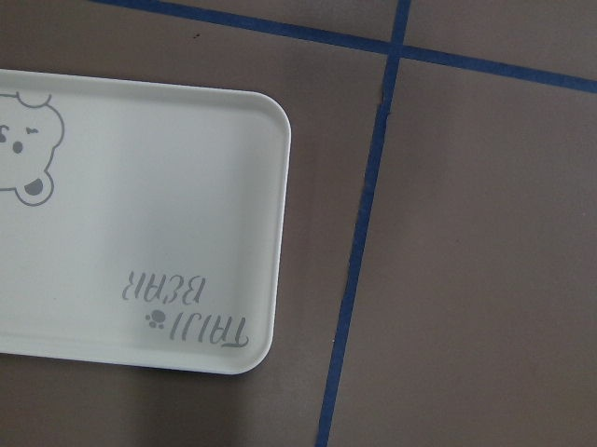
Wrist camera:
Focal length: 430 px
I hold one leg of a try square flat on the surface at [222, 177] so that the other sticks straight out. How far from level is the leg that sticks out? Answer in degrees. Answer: around 89 deg
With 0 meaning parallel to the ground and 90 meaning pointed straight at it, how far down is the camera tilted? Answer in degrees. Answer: around 88 deg
